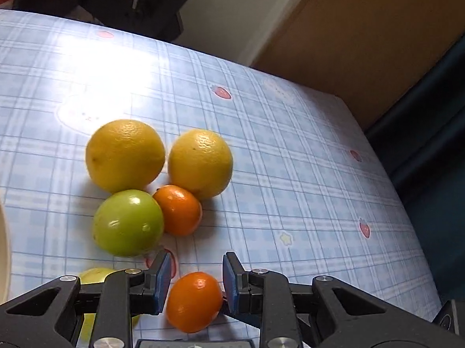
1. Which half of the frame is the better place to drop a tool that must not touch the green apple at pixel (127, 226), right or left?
Right.
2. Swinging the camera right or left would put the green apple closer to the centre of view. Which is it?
Left.
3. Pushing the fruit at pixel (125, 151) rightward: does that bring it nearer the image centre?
Yes.
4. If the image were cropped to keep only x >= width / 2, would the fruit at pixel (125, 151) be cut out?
Yes.
